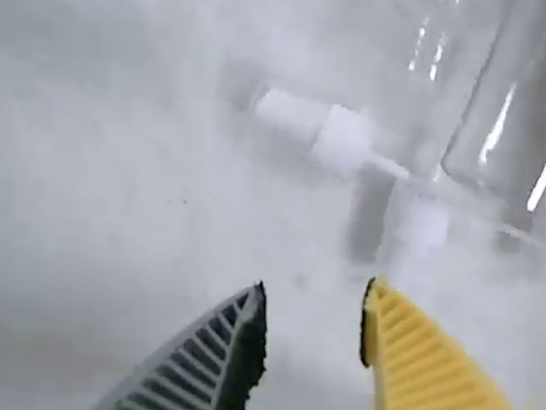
The surface at x=455, y=176 appears at a camera distance of 203 mm.
Along the camera's viewing axis, the surface at x=119, y=209 is 215 mm out.
Measured from the camera, the surface at x=211, y=1 is 188 mm away.
As far as I can tell, the surface at x=398, y=360 is 105 mm from the camera.
The segment joining the surface at x=119, y=209 and the surface at x=211, y=1 has a length of 83 mm.
The camera is separated from the surface at x=531, y=208 by 206 mm.
